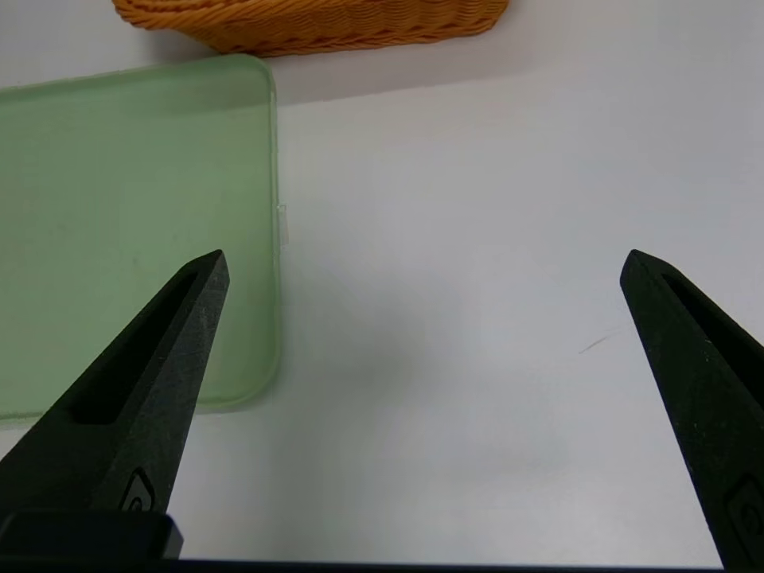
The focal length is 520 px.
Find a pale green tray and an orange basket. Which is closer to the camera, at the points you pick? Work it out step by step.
Pale green tray: at (57, 188), depth ≈ 39.8 cm
Orange basket: at (255, 26), depth ≈ 35.6 cm
Depths: 35.6 < 39.8
Closer to the camera: orange basket
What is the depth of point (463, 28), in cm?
38.1
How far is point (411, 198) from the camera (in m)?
0.365
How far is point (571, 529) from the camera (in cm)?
29.6
